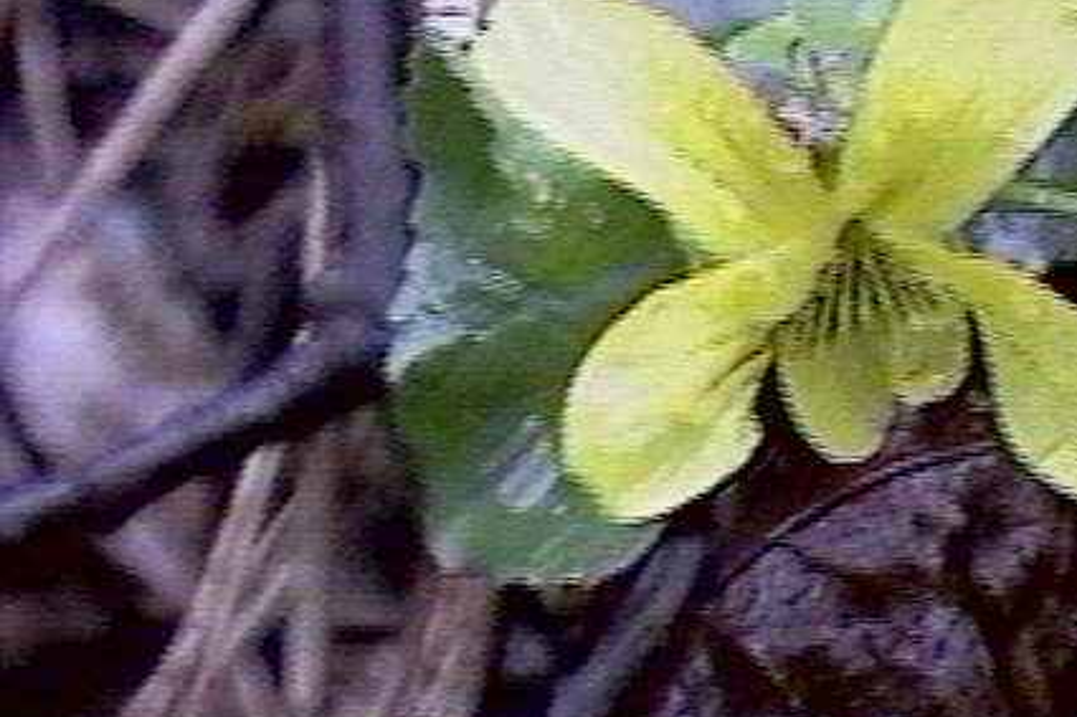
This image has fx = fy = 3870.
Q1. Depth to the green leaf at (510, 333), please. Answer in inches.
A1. About 4.7 in

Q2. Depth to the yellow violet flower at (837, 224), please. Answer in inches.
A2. About 4.4 in

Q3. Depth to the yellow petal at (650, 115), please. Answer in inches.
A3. About 4.4 in

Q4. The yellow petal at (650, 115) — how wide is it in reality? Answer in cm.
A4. About 0.5 cm

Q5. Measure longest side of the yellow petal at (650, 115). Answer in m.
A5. About 0.011 m

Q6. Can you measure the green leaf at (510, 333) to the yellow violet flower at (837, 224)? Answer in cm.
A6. About 1.2 cm

